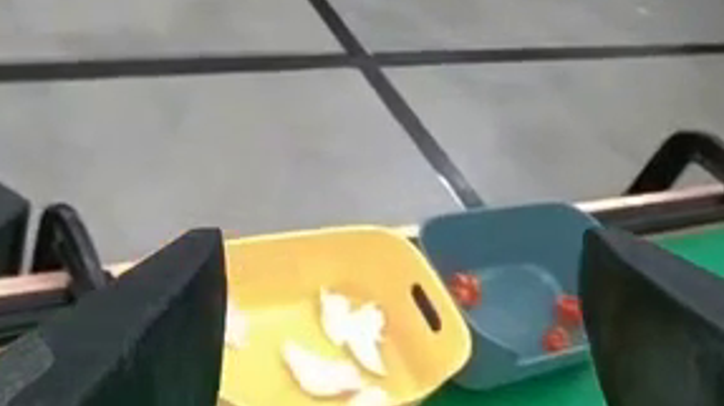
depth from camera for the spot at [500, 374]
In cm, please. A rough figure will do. Roughly 50 cm from the viewpoint.
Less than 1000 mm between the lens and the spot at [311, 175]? No.
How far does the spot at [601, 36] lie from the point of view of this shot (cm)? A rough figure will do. About 284 cm from the camera.
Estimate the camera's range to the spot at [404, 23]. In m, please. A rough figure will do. The depth is 2.45 m.
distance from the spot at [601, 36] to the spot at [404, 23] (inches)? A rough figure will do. I'd say 32 in.
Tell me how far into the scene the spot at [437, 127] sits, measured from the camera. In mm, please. 2107 mm from the camera.
